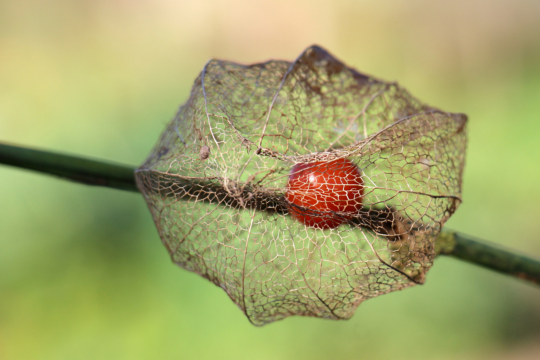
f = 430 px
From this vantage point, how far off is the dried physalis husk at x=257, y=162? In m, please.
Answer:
~0.069 metres
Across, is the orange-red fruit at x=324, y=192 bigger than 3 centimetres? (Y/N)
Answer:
N
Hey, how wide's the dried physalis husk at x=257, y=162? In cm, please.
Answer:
~4.2 centimetres
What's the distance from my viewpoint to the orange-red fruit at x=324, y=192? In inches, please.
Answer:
~2.6 inches
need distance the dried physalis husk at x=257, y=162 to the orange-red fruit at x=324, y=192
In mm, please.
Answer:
~12 millimetres
